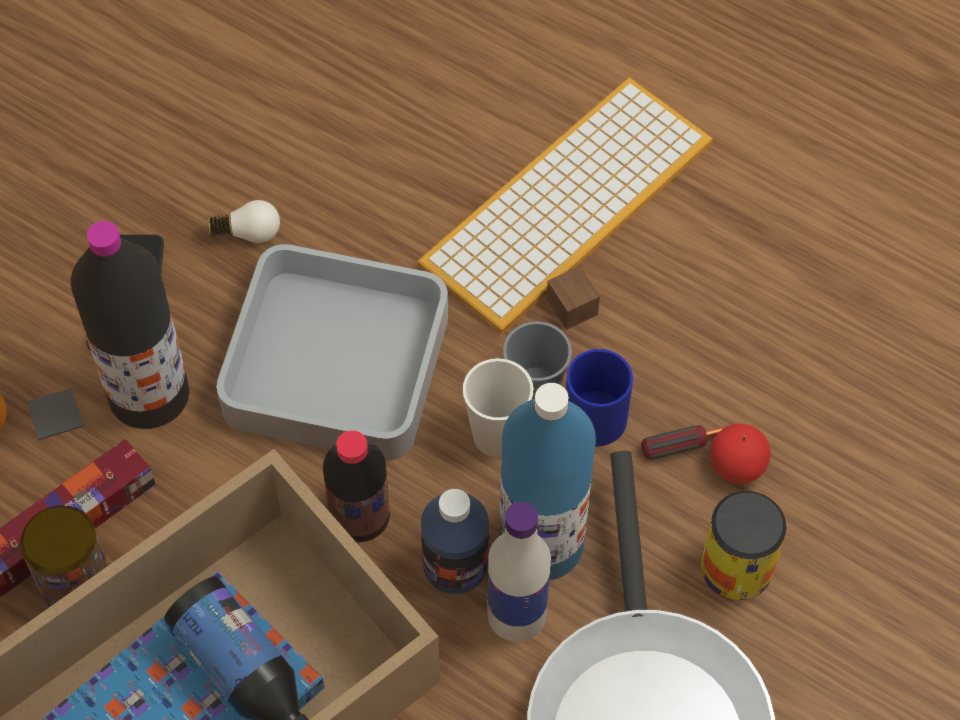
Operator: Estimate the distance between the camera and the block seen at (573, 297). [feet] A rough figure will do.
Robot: 7
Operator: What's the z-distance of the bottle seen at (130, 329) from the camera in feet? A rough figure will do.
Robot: 6
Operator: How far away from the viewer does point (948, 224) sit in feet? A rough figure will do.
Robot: 7
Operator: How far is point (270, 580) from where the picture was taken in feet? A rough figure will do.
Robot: 7
